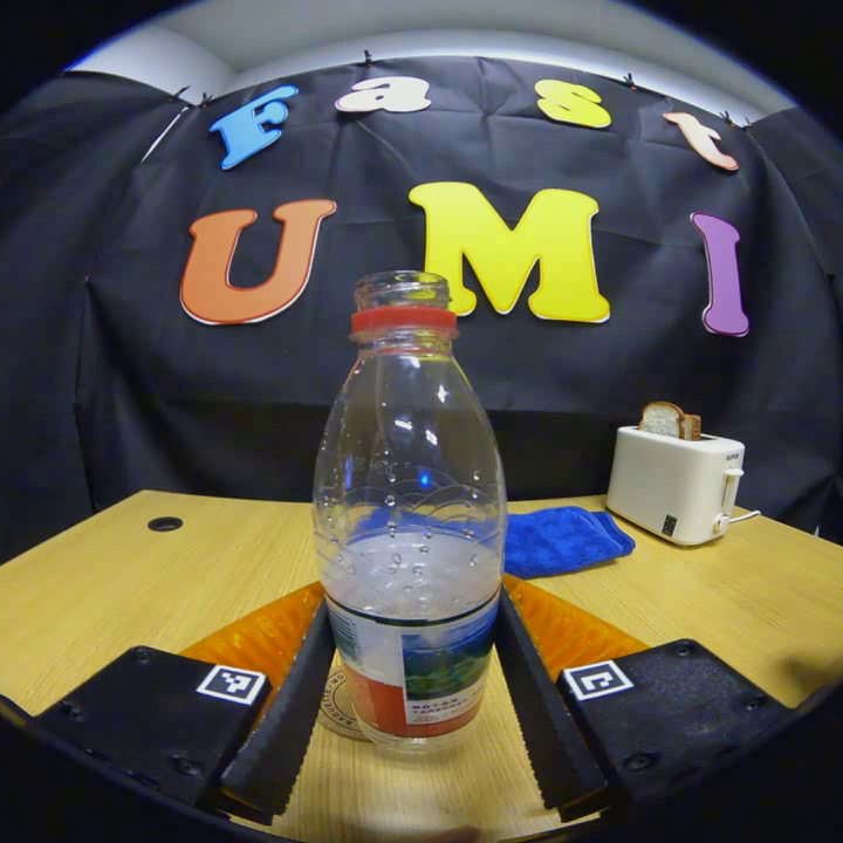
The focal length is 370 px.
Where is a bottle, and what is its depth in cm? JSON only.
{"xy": [408, 481], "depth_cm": 9.4}
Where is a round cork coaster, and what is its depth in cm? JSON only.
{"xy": [335, 700], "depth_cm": 14.3}
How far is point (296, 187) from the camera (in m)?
0.53
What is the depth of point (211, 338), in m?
0.52
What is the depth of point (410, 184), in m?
0.51
